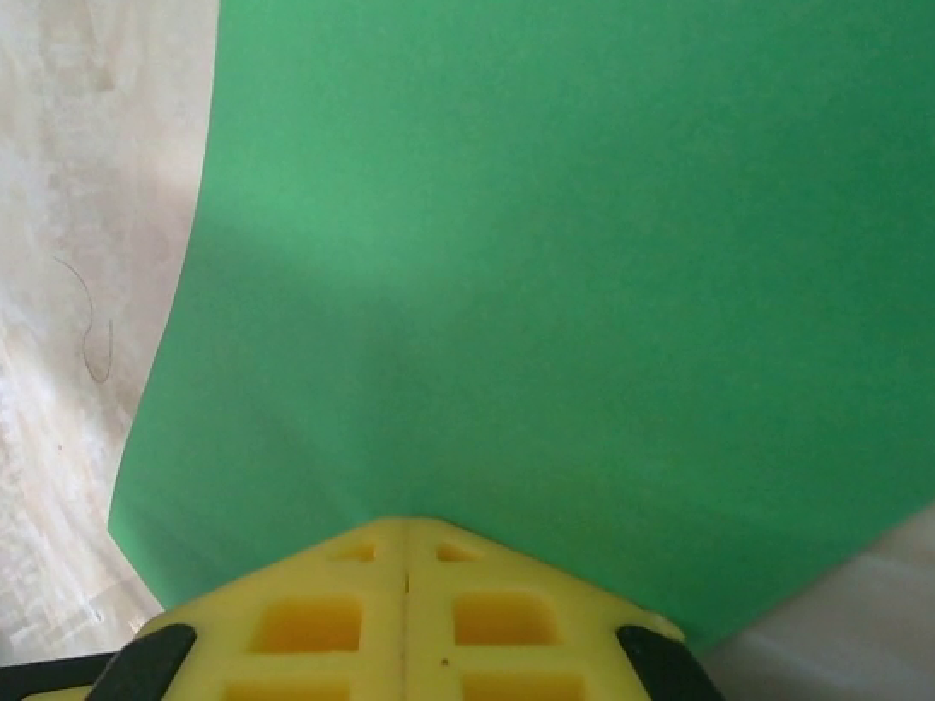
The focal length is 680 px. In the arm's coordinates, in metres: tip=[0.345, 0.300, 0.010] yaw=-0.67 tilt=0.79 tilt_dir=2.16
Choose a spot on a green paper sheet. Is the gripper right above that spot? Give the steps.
Green paper sheet: at (568, 269)
Going straight down, the gripper lands at: (420, 546)
Error right in the image ≈ 0.022 m
Error up in the image ≈ 0.043 m
Image right, in the arm's axes = (cos(yaw), sin(yaw)) = (cos(-0.67), sin(-0.67)) = (0.784, -0.621)
Image up, in the arm's axes = (-sin(yaw), cos(yaw)) = (0.621, 0.784)
Move = error right × image right + error up × image up = 0.022 × (0.784, -0.621) + 0.043 × (0.621, 0.784) = (0.044, 0.020) m
Goal = tip + move = (0.345, 0.300) + (0.044, 0.020) = (0.389, 0.320) m
Length of the move = √(0.044² + 0.020²) = 0.048 m
Lined up (within 0.02 m)? 0.048 ≥ 0.02, so no
